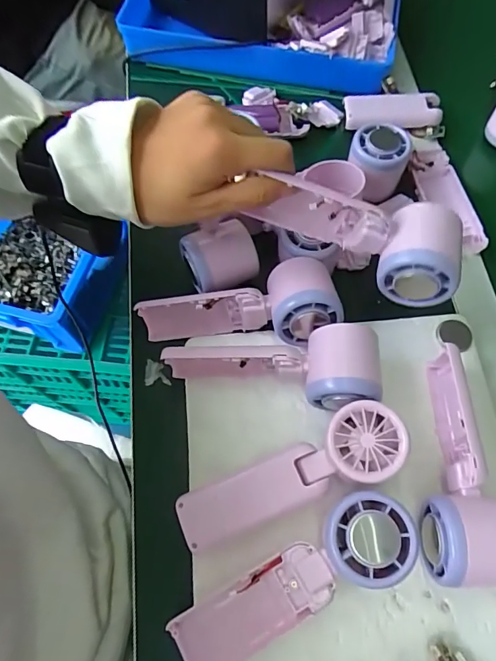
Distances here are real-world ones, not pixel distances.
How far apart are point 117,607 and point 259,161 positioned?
15.62 inches

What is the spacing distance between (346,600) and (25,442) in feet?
0.85

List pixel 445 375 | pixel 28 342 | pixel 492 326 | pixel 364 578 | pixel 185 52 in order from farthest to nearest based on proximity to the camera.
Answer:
pixel 28 342 > pixel 185 52 > pixel 492 326 > pixel 445 375 > pixel 364 578

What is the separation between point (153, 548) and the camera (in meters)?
0.35

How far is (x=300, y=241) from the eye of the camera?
367 mm

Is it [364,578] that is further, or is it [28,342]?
[28,342]

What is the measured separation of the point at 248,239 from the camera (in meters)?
0.38

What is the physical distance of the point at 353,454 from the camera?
29.2 cm

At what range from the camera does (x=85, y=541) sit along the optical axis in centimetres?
38.3

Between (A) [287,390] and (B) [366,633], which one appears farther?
(A) [287,390]

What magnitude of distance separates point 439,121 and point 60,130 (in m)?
0.39

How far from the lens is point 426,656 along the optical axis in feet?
0.91

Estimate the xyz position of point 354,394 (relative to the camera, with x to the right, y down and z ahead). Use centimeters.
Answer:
(7.5, 4.6, 30.5)

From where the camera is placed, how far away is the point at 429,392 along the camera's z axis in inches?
13.82

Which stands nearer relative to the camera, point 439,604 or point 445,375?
point 439,604

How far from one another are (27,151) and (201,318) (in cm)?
16.8

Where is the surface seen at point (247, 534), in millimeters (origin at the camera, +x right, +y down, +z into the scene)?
(0, 139, 293)

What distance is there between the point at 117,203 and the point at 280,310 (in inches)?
5.44

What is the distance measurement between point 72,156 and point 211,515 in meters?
0.26

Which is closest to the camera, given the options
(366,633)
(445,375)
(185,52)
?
(366,633)

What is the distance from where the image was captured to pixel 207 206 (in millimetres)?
291

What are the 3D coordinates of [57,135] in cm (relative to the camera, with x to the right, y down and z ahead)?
(-12.2, -12.5, 29.4)

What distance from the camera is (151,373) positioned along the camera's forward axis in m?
0.38
